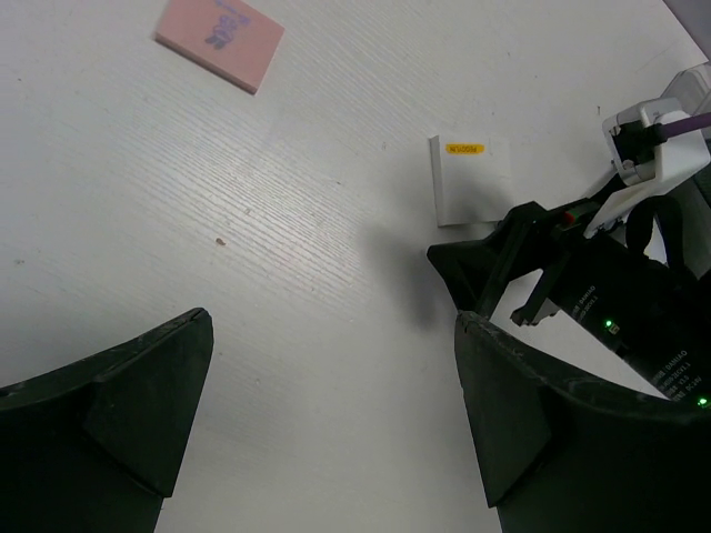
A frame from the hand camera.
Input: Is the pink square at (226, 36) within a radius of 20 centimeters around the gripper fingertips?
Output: no
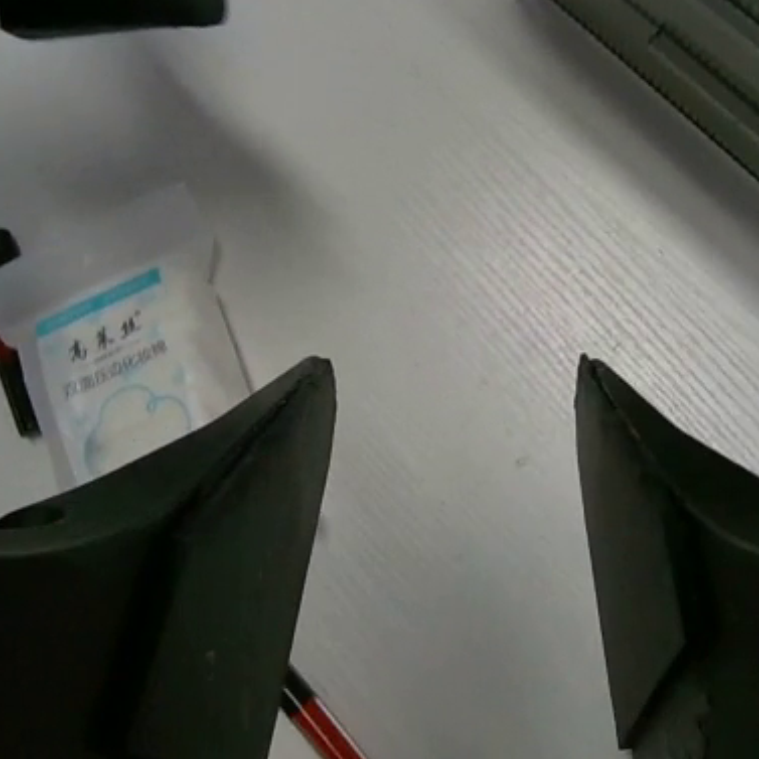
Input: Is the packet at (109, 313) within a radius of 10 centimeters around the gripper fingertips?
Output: no
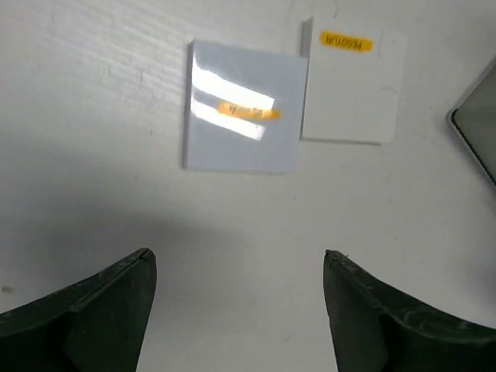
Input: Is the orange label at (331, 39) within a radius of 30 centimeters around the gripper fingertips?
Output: yes
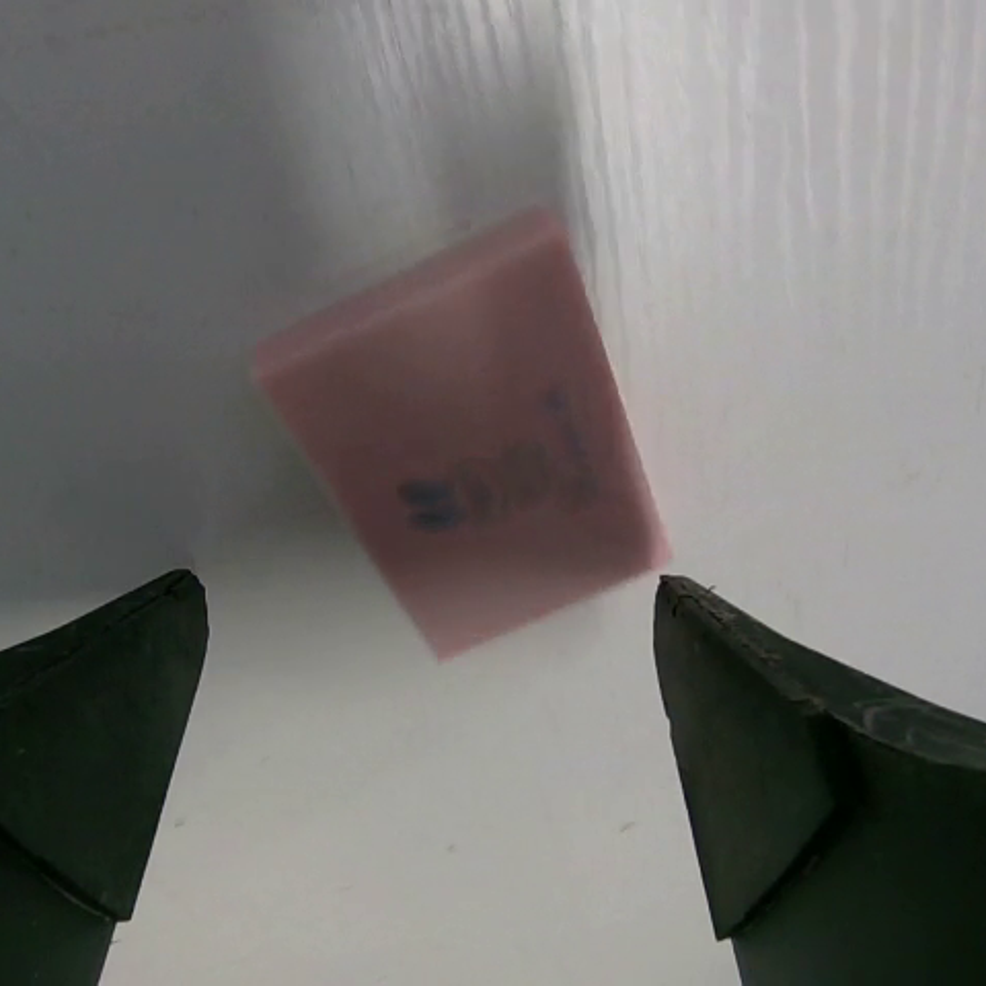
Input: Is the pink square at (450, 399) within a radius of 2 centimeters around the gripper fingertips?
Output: no
